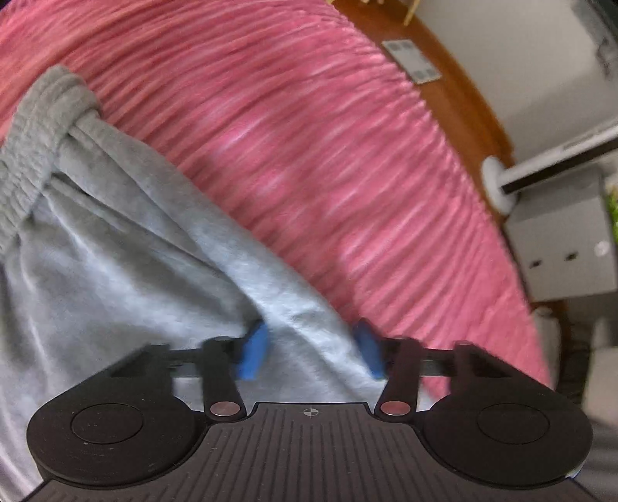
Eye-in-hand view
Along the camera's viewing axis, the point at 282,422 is 2.2 inches out.
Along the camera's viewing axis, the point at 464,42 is 37.4 inches out.
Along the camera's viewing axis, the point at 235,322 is 5.0 inches out.
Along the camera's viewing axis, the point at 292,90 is 6.3 inches out.
